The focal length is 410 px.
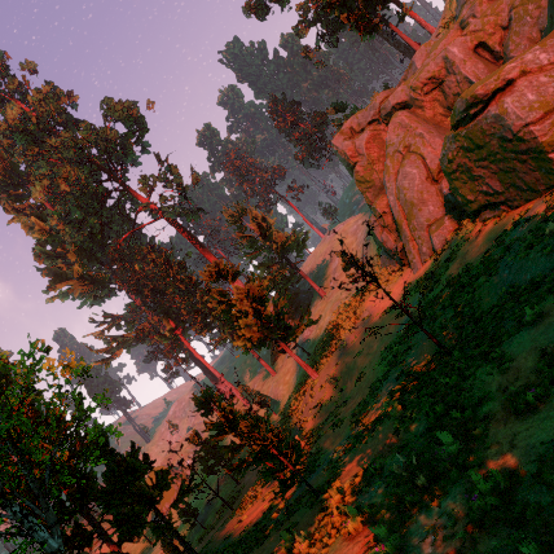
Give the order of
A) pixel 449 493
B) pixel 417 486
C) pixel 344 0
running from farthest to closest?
pixel 344 0 → pixel 417 486 → pixel 449 493

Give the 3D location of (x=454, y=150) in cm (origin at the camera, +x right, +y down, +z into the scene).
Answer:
(813, -563, 2009)

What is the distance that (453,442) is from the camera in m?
8.47

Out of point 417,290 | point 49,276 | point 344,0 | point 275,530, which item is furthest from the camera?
point 49,276

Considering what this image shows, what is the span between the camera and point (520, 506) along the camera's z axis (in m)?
5.63

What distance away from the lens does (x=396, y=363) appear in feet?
58.4

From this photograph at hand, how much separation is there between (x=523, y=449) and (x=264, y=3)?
213ft

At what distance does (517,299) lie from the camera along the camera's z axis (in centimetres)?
1273

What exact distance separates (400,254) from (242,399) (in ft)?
110

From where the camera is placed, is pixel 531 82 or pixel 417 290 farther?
pixel 417 290

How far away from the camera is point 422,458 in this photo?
943cm

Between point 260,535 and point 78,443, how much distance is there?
1825 cm

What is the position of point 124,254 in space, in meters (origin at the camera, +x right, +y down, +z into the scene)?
(-22.20, -2.96, 60.39)

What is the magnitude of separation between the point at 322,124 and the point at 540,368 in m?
60.9

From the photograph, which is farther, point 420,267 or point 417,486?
point 420,267

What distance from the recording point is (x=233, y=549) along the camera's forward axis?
52.2 ft

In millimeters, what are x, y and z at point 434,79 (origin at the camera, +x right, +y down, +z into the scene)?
(10138, -12541, 28907)

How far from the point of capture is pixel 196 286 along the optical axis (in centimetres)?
5610

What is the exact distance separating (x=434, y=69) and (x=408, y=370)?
71.0ft

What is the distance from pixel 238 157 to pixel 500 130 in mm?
66722

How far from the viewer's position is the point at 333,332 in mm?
33116

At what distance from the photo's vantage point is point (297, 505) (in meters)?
14.0

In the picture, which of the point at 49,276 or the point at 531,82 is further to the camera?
the point at 49,276
